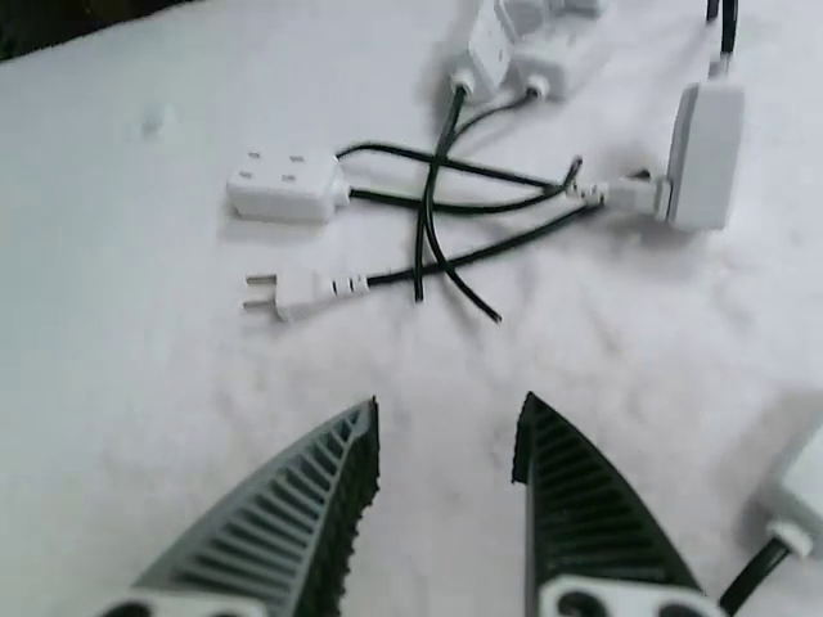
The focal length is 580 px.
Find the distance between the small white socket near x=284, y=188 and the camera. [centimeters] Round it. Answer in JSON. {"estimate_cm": 26}
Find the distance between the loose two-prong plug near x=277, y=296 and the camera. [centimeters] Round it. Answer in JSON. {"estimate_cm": 24}
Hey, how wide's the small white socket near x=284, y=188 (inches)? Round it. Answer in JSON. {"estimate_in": 1}
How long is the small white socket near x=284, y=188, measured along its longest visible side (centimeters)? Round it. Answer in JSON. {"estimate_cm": 6}
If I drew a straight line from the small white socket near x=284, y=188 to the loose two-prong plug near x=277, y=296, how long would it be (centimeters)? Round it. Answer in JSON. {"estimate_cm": 5}
